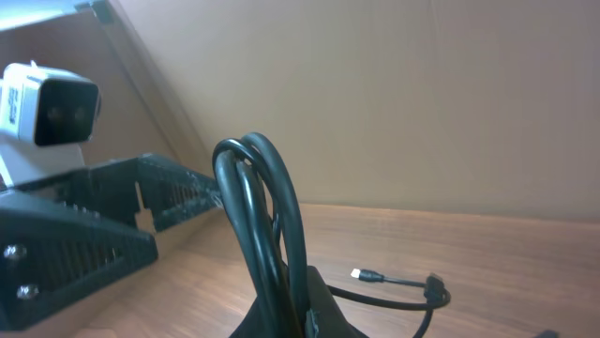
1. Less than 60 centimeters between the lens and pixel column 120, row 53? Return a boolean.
false
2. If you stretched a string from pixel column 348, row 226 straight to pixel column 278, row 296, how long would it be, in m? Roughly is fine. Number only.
0.70
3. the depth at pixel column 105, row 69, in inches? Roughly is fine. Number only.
36
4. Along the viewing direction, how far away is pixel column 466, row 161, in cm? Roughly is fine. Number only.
58
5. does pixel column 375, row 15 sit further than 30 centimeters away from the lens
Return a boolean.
true
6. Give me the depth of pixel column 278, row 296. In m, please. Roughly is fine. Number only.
0.07
